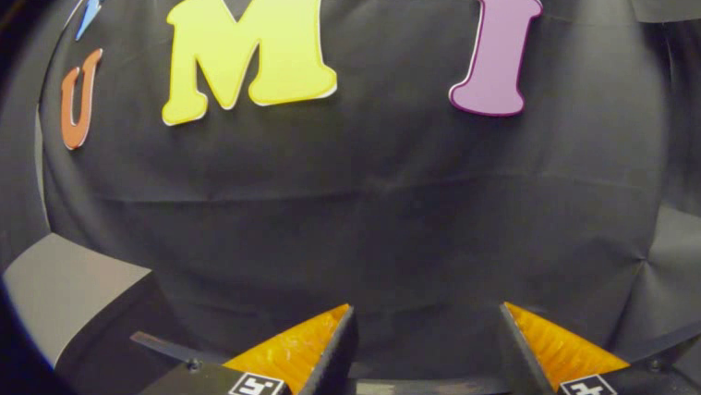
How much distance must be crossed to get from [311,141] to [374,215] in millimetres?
180

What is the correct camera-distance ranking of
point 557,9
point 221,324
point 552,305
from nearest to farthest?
point 557,9, point 552,305, point 221,324

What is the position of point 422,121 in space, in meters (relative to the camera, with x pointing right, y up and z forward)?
(0.110, 0.139, 0.451)

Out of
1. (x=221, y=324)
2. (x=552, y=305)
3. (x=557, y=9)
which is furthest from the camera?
(x=221, y=324)

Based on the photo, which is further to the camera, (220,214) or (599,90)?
(220,214)

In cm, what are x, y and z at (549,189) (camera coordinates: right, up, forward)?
(33.6, 1.7, 42.5)

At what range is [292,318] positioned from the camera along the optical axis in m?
0.628

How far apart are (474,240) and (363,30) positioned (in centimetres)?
45.8

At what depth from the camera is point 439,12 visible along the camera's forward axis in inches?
14.81

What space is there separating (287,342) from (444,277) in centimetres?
48.1

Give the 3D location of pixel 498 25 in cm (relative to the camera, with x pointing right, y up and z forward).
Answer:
(21.6, 32.9, 36.3)

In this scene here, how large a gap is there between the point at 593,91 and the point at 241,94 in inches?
23.93

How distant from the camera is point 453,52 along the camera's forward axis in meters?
0.400

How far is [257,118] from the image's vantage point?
0.486 metres

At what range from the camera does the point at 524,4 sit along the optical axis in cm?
33.5

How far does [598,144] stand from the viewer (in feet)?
1.188

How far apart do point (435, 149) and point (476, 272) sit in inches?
10.86

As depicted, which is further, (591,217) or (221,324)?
(221,324)

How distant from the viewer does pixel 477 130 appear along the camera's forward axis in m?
0.442

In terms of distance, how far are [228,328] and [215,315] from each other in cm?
5.3

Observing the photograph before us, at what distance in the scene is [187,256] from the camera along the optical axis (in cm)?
62.0

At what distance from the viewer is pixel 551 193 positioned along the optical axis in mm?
425
